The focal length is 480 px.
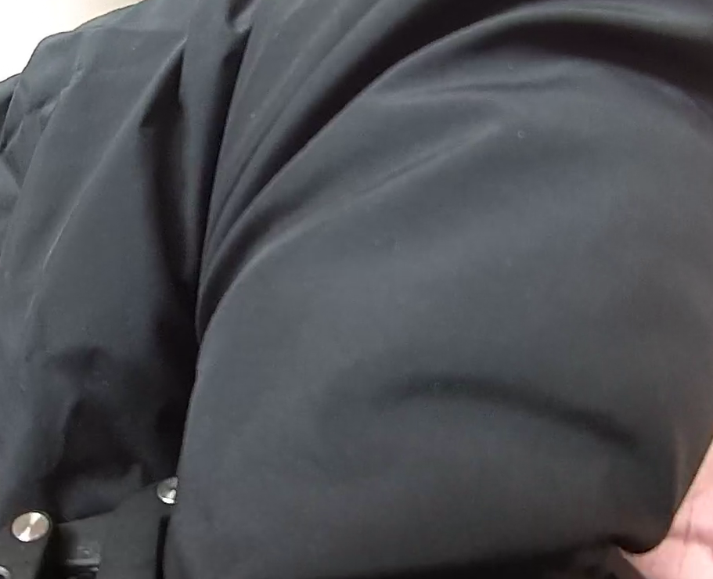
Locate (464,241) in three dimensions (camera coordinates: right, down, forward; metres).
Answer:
(0.013, -0.006, 0.058)

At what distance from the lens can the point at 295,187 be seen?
6.9 cm

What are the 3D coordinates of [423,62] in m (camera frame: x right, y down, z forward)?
(0.010, -0.031, 0.061)

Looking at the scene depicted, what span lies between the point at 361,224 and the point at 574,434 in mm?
38

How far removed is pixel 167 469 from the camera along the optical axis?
0.088 m

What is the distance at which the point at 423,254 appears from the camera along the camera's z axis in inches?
2.36

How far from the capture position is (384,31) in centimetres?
6.4

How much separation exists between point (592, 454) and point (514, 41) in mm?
54

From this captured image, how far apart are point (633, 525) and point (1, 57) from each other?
144.0cm

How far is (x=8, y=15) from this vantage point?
0.894m

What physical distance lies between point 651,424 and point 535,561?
0.021m

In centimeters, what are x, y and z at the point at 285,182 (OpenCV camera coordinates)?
(-1.0, -1.6, 6.9)

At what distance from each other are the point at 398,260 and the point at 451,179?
0.012m

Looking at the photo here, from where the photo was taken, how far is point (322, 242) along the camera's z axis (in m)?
0.066

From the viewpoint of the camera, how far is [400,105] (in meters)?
0.062

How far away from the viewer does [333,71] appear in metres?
0.067

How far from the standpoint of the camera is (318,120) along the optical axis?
0.069m
